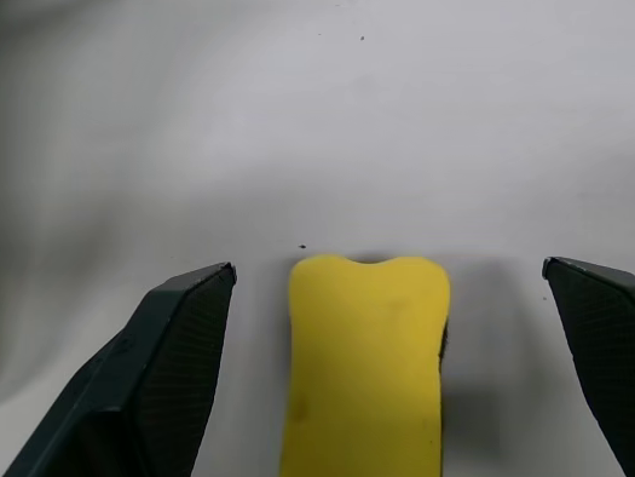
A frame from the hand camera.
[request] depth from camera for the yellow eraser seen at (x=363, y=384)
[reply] 90 millimetres
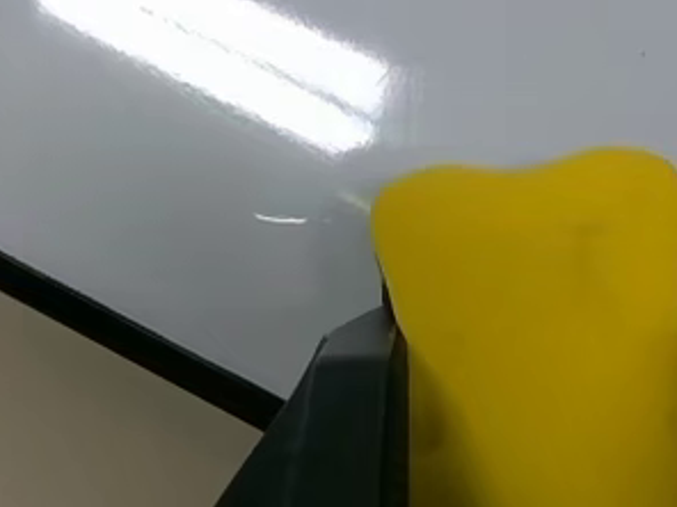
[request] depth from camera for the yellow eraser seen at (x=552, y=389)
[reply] 86 millimetres
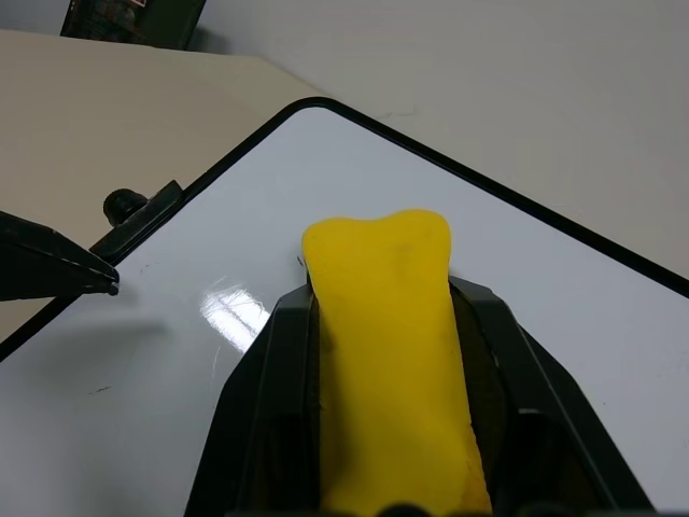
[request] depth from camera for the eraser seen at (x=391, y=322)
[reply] 91 millimetres
